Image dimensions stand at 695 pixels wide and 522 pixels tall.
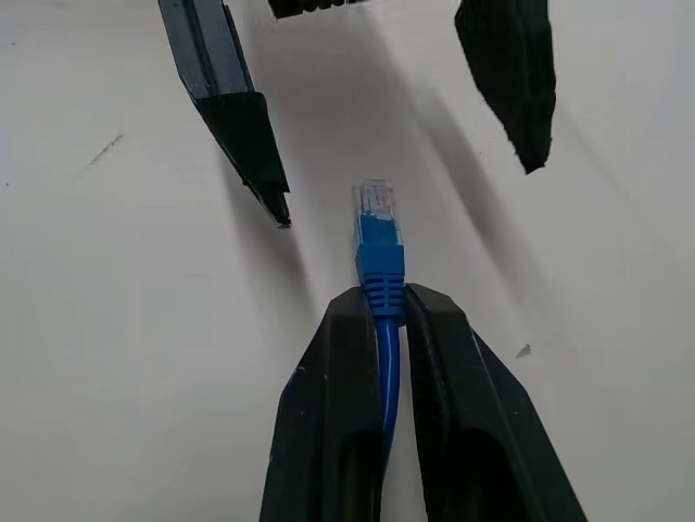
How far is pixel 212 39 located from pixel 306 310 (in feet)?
0.252

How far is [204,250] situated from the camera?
138 mm

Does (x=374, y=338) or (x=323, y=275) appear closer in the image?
(x=374, y=338)

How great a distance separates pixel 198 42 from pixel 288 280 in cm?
6.9

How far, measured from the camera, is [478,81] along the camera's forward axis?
0.133 m

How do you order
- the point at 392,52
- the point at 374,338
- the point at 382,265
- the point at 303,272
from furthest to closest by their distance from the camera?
the point at 392,52, the point at 303,272, the point at 382,265, the point at 374,338

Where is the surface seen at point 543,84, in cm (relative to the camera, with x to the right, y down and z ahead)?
(5.2, -4.5, 11.0)

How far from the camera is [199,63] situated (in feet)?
0.329

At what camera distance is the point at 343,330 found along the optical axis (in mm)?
76

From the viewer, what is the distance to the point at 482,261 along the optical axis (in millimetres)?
150

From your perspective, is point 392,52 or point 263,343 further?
point 392,52

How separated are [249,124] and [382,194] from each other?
0.067 metres

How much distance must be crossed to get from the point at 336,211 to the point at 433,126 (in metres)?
0.063

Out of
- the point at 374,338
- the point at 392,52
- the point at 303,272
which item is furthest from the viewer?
the point at 392,52

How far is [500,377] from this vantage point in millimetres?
70

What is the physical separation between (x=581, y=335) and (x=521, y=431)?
0.097 m

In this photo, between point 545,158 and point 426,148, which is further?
point 426,148

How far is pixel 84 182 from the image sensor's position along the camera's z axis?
14.9cm

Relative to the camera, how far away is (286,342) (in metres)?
0.127

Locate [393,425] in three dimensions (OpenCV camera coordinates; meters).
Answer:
(0.011, 0.036, 0.091)

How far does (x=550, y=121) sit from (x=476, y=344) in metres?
0.072

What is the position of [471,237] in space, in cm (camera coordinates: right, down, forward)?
(4.7, -0.8, 15.5)

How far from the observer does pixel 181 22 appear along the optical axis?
0.101 metres
